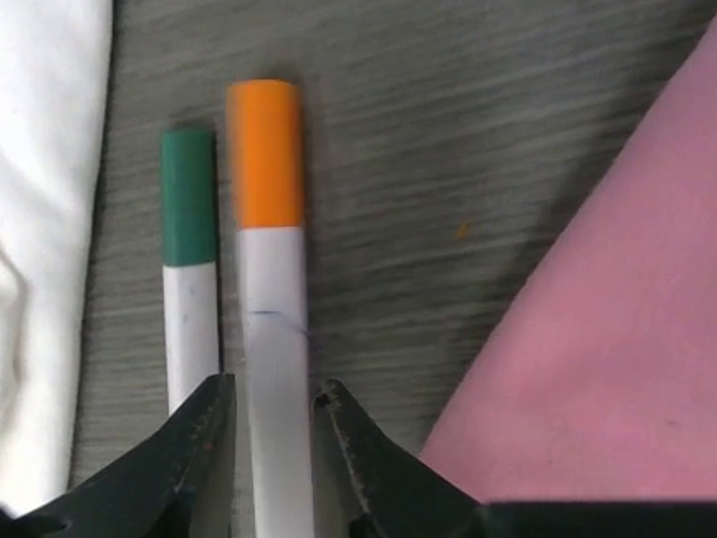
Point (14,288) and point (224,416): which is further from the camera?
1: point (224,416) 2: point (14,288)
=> 2
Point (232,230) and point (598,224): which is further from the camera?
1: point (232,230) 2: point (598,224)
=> 1
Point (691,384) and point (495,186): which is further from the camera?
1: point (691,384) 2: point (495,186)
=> 2
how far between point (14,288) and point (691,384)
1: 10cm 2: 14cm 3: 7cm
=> 2
